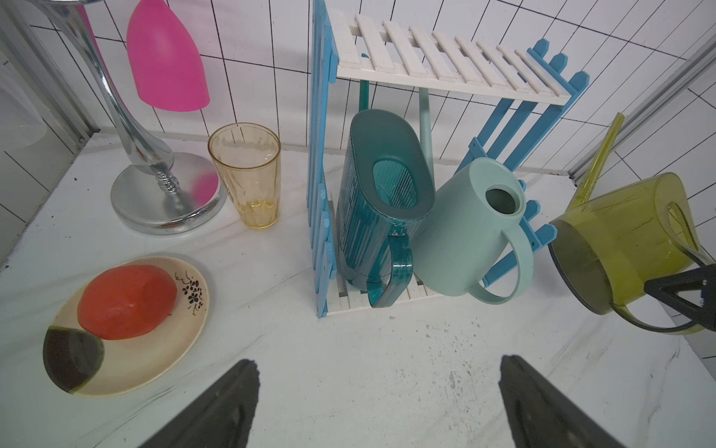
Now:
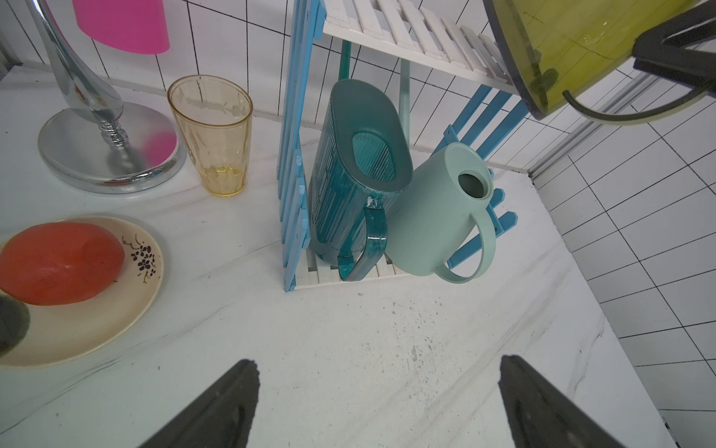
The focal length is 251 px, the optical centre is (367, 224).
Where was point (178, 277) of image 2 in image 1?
[222, 308]
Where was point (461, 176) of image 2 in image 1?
[489, 192]
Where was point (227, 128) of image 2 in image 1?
[259, 169]
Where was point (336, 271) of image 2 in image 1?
[366, 296]
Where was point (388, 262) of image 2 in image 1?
[419, 283]
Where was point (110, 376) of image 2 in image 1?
[167, 403]
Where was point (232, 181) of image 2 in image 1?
[266, 214]
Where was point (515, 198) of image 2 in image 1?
[556, 204]
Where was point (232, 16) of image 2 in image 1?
[261, 64]
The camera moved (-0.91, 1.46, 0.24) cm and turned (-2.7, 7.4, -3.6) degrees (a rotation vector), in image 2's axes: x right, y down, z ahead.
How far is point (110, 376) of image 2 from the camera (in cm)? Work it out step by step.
Same point in image 1: (167, 403)
Lens distortion: small, but non-square pixels can throw off triangulation
Depth ≈ 24.9 cm
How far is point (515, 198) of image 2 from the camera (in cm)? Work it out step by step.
Same point in image 1: (556, 204)
Lens distortion: small
Without the rotation = (556, 204) rotated by (2.7, -7.4, 3.6) degrees = (511, 204)
Parallax in y = 204 - 198 = 6 px, too small to triangulate
Depth ≈ 70.3 cm
